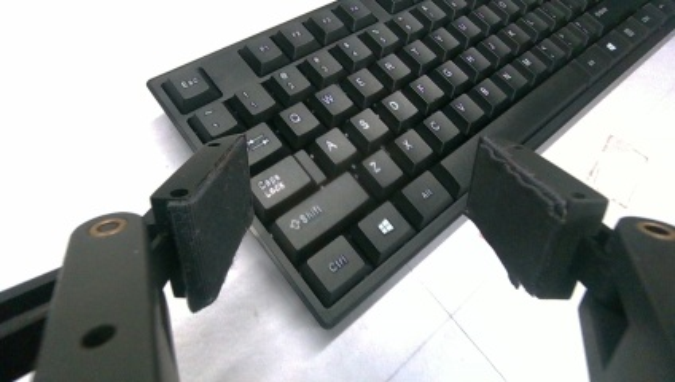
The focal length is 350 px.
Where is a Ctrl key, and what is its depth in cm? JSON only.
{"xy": [333, 271], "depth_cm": 12.2}
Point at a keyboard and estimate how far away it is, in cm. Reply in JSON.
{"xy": [363, 91], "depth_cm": 15.7}
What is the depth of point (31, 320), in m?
0.061
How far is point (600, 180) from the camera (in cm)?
18.1
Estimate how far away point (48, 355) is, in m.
0.047
